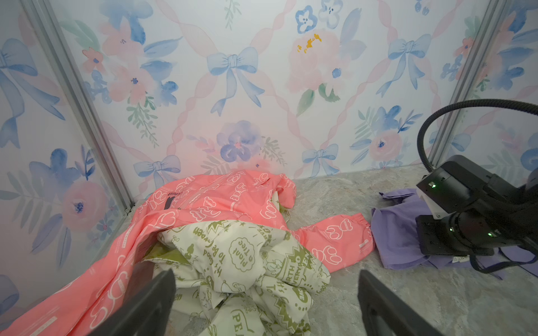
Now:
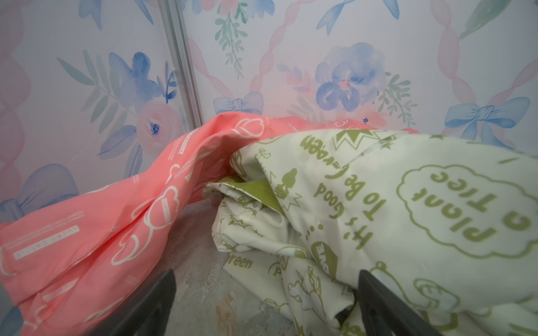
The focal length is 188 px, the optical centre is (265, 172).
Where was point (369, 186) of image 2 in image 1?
[220, 249]
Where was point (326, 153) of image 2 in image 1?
[204, 235]
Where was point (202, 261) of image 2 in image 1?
hidden
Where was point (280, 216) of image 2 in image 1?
[191, 266]
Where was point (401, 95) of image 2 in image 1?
[274, 148]
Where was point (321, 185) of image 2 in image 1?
[205, 250]
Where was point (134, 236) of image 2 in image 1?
[103, 308]
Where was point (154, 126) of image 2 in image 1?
[78, 205]
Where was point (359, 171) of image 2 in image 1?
[217, 243]
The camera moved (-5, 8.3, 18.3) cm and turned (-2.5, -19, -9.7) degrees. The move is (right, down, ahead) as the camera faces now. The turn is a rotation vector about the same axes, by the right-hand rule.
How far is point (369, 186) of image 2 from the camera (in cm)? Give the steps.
Match in image 1: (220, 249)
Lens distortion: small
Without the rotation = (220, 249) rotated by (2.5, 19, 9.7) degrees = (272, 234)
Shift in x = 272 - 369 = -97 px
Pixels from centre = 272 - 265 = 7 px
Depth = (focal length · move right - pixels from centre · move ahead) / shift = (188 · (-5) - 7 · 18.3) / (-97) = (-940 - 128.1) / (-97) = -1068.1 / (-97) = 11.0 cm
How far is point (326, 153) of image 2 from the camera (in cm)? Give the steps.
Match in image 1: (204, 235)
Lens distortion: small
Without the rotation = (204, 235) rotated by (2.5, 19, 9.7) degrees = (260, 217)
Shift in x = 260 - 326 = -66 px
Pixels from centre = 260 - 265 = -5 px
Depth = (focal length · move right - pixels from centre · move ahead) / shift = (188 · (-5) - (-5) · 18.3) / (-66) = (-940 - (-91.5)) / (-66) = -848.5 / (-66) = 12.9 cm
